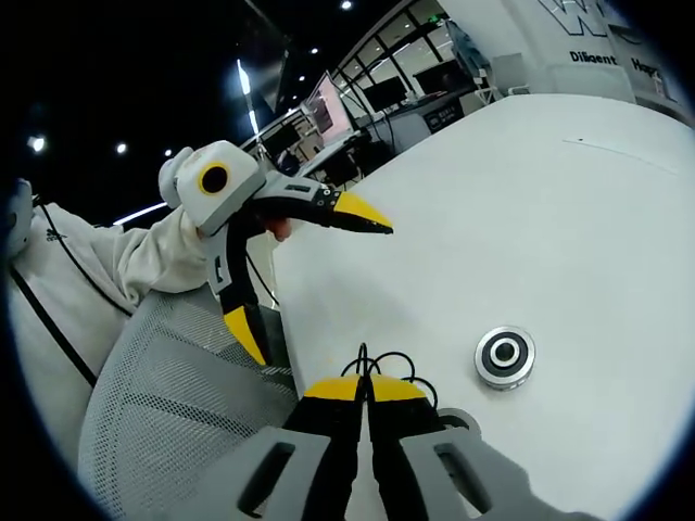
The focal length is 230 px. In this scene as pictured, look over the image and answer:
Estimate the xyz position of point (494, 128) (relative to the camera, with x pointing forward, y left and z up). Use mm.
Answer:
(429, -343, 348)

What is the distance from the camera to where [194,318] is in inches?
9.83

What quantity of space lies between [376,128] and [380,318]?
8.524 feet

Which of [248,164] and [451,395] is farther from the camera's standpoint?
[248,164]

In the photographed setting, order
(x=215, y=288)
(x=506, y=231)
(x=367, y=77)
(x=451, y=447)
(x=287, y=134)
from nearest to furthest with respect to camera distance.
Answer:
(x=451, y=447), (x=215, y=288), (x=506, y=231), (x=287, y=134), (x=367, y=77)

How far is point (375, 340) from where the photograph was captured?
20.7 centimetres

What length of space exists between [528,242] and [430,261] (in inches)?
4.27

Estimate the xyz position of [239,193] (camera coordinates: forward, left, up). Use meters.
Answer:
(0.172, 0.102, 0.063)

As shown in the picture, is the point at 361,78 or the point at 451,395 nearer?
the point at 451,395

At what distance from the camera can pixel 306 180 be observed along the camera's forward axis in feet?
0.624

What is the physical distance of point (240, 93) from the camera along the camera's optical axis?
2.817 m

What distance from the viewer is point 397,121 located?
1.935 meters

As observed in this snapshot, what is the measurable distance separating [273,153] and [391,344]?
3845 millimetres

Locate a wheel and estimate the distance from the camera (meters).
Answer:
(506, 355), 0.113 meters

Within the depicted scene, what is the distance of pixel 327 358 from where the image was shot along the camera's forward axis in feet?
0.722

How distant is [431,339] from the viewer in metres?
0.174

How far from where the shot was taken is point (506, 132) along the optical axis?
1.239 ft

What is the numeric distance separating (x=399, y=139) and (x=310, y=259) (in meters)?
2.248
